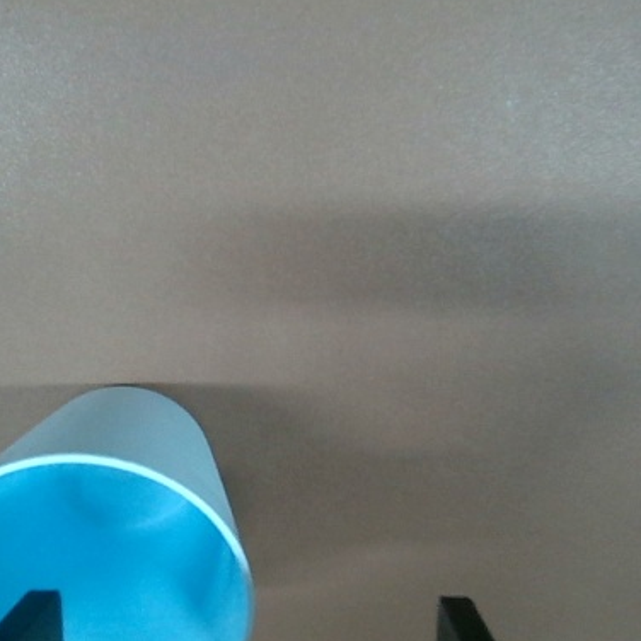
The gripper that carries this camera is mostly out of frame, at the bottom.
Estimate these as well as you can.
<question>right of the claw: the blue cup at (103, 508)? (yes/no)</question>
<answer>no</answer>
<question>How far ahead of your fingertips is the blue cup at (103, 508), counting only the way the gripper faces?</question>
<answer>Roughly 6.7 centimeters ahead of the tips.</answer>
